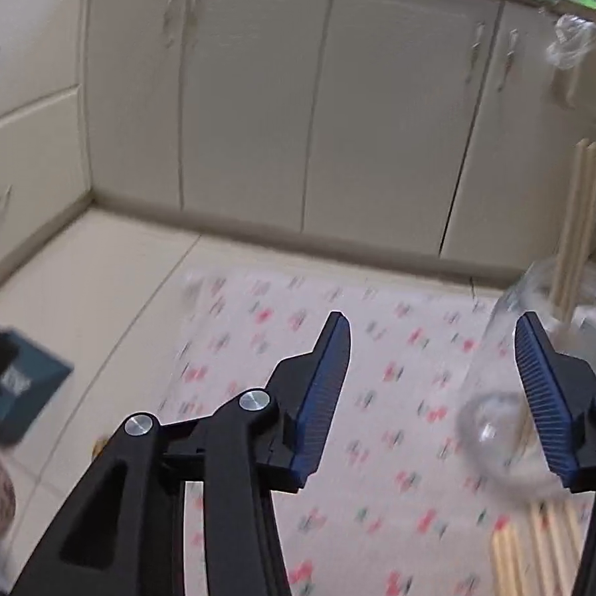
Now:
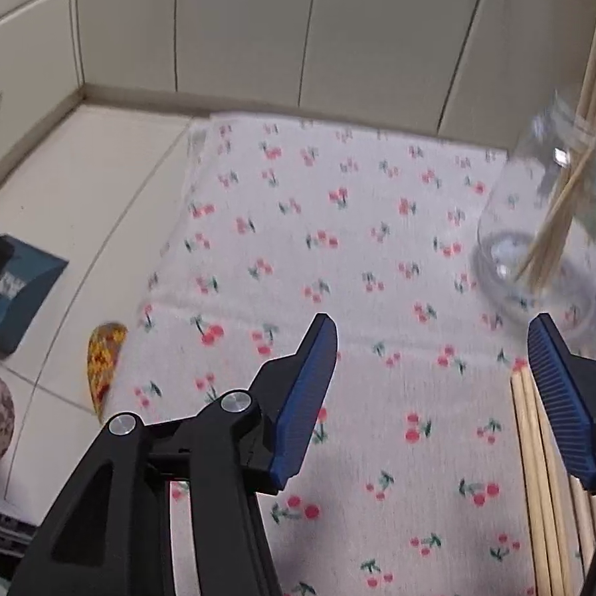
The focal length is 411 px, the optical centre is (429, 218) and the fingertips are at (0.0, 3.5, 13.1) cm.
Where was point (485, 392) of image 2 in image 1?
[465, 553]
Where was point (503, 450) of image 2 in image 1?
out of view
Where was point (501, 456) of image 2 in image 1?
out of view
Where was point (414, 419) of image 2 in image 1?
[395, 578]
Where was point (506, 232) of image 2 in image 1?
[492, 392]
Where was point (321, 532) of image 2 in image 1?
out of view
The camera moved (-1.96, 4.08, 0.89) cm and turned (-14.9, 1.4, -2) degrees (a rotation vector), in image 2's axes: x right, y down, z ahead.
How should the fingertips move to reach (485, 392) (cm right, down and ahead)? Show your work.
Same point in image 1: (465, 553)
Lens distortion: large, but it mostly cancels out here
Corrected for the turn = (465, 553) rotated by (14.9, -1.4, 2) degrees = (442, 404)
Shift in x = 442 - 485 = -43 px
Pixels from centre = 442 - 429 = 13 px
Depth = (focal length * move right - pixels from centre * move ahead) / shift = (411 * (-1.96) - 13 * 0.89) / (-43) = (-805.56 - 11.57) / (-43) = -817.13 / (-43) = 19.0 cm
Right of the camera ≈ 2.8 cm
Down from the camera ≈ 8.6 cm
Offset = (right, down, depth) - fingertips = (2.8, 8.6, 19.0) - (0.0, 3.5, 13.1) = (2.8, 5.1, 5.9) cm
Between the fingers? no
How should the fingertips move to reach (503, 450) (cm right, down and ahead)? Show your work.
Same point in image 1: out of view, so can't triangulate
Estimated depth ≈ 17.1 cm
Right of the camera ≈ 3.5 cm
Down from the camera ≈ 11.0 cm
Offset = (right, down, depth) - fingertips = (3.5, 11.0, 17.1) - (0.0, 3.5, 13.1) = (3.5, 7.5, 4.0) cm
Between the fingers? no
